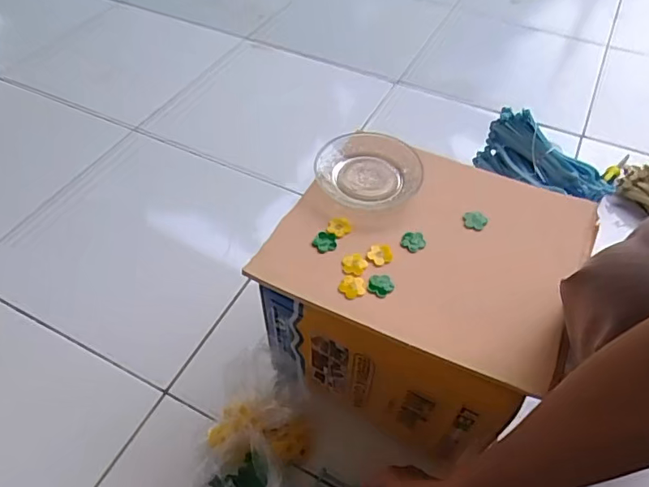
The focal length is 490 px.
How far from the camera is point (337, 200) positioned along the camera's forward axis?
0.495m

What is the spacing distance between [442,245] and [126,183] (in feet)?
2.042

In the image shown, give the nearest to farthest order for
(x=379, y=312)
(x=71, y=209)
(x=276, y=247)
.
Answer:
(x=379, y=312) < (x=276, y=247) < (x=71, y=209)

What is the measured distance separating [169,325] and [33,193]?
1.326 ft

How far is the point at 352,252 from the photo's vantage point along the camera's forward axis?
0.466 meters

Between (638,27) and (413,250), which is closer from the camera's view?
(413,250)

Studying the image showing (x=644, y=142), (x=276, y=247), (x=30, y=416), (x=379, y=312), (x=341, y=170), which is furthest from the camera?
(x=644, y=142)

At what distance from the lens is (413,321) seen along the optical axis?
421 mm

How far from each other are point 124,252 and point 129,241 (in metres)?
0.022

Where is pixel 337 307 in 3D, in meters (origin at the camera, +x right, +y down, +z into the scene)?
(0.012, 0.056, 0.430)

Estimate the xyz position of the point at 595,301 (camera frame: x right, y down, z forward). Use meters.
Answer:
(0.181, 0.039, 0.327)

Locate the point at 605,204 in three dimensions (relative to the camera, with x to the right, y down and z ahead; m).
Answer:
(0.491, -0.069, 0.853)

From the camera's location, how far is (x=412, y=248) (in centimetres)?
46.8

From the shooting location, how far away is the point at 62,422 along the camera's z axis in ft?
2.275

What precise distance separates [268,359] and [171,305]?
43.5 centimetres

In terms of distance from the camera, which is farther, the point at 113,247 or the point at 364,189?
the point at 113,247

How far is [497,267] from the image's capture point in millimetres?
460

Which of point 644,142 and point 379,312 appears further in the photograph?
point 644,142

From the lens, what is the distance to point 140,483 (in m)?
0.664

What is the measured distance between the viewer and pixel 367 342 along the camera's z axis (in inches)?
17.52

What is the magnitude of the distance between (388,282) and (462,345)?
0.279ft

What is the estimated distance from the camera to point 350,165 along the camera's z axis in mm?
524

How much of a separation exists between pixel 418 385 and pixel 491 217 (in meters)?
0.180
